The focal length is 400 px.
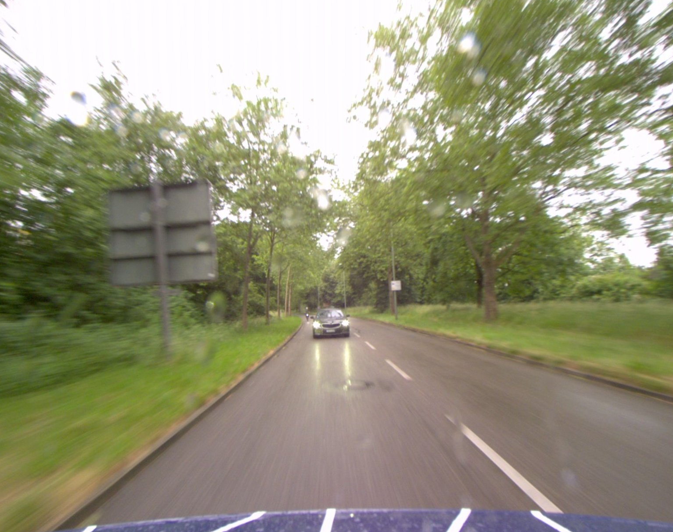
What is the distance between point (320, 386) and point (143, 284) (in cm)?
522

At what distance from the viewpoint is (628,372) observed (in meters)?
7.23

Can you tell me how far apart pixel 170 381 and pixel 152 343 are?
468 centimetres

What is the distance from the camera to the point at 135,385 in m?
7.73

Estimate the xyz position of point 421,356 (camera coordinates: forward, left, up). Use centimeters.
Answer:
(1263, -271, -294)

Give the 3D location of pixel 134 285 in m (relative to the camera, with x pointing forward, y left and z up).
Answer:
(9.94, 5.07, -0.51)

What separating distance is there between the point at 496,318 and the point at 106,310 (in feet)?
57.0

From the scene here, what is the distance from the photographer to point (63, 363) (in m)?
7.98

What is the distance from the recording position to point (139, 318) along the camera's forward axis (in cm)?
1424

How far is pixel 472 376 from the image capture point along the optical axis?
29.8 ft

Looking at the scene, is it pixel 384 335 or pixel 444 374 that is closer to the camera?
pixel 444 374

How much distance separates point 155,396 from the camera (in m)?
6.57

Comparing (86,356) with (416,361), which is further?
(416,361)

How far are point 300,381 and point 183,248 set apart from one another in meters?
4.38

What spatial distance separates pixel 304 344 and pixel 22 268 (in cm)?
1063

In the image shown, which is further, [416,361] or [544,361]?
[416,361]

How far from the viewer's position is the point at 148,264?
10.0m

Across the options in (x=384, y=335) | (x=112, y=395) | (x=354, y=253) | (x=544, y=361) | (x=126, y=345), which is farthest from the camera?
(x=354, y=253)

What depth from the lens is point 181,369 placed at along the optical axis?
9.30 m

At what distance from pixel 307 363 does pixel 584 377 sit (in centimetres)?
703

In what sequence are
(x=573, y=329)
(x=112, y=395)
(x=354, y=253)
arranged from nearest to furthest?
(x=112, y=395) < (x=573, y=329) < (x=354, y=253)

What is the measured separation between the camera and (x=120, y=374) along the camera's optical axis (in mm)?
8468

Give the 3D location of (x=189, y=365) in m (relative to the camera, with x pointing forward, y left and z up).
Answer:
(9.51, 3.60, -2.44)
